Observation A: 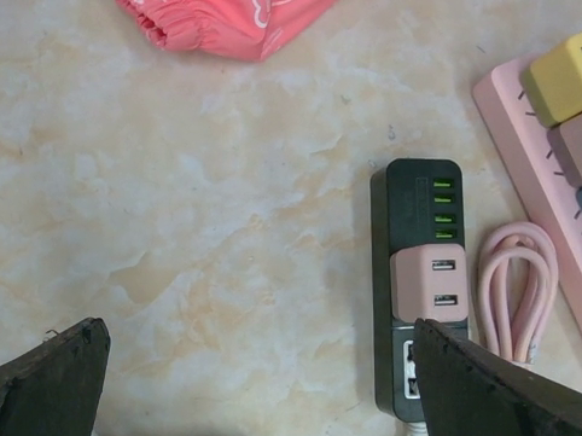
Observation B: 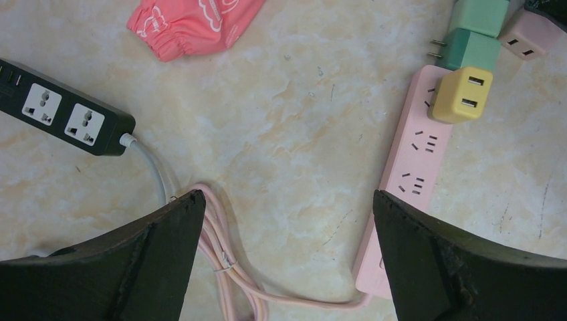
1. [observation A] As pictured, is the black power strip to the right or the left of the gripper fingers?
right
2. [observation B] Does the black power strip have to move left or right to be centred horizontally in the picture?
right
